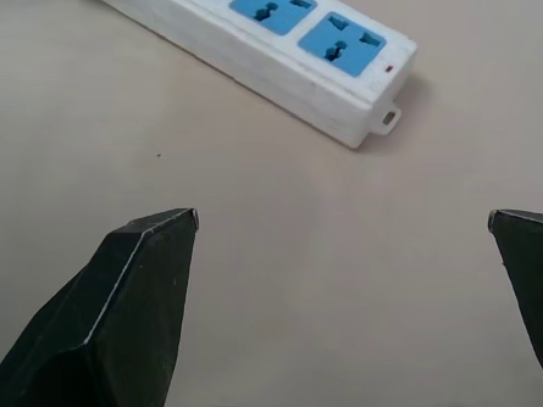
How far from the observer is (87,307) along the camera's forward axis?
6.5 centimetres

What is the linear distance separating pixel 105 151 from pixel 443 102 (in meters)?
0.183

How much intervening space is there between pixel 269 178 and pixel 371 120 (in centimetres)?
5.7

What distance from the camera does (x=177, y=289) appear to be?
9.4 centimetres

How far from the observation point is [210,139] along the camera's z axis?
0.243m

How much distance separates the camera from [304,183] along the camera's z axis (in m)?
0.235

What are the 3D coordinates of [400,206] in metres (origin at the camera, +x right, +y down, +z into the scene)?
(0.064, 0.001, 0.233)

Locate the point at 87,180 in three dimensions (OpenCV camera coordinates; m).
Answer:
(-0.084, -0.011, 0.226)

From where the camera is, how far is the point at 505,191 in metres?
0.241

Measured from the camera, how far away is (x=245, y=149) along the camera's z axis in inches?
9.52

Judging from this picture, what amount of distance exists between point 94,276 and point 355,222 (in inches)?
6.71

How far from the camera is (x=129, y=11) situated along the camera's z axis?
268mm

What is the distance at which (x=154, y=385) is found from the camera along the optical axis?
7.7 cm

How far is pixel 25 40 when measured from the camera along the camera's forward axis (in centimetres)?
26.0

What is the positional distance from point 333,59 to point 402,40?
39 millimetres

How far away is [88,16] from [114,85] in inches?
2.14

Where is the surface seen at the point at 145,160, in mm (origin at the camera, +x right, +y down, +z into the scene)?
(-60, -21, 234)

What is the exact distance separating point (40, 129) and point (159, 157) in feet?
0.191
